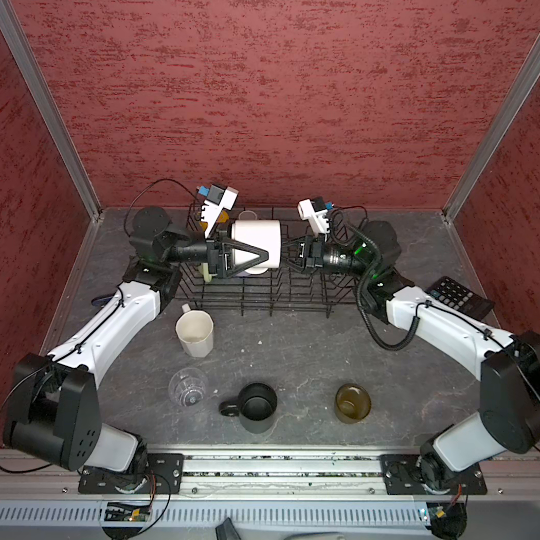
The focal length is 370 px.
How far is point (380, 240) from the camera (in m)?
0.61
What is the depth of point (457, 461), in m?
0.62
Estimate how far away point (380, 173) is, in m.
1.16
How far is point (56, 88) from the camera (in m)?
0.96
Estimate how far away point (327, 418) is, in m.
0.83
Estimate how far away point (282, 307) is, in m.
1.00
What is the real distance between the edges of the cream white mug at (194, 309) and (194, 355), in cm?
10.4
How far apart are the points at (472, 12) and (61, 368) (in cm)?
103.9
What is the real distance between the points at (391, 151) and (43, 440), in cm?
105.3
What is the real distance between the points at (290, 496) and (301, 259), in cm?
47.3
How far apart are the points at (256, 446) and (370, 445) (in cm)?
24.3
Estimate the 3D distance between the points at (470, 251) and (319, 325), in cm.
59.0
